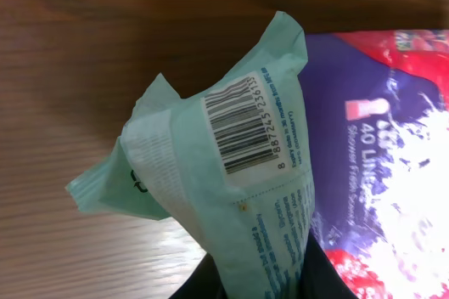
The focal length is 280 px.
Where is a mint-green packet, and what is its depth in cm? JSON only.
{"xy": [244, 172], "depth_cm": 6.1}
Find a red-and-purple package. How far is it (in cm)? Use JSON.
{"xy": [413, 164], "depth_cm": 9.7}
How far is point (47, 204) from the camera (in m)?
0.126
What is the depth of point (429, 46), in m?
0.097
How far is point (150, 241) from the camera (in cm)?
14.2
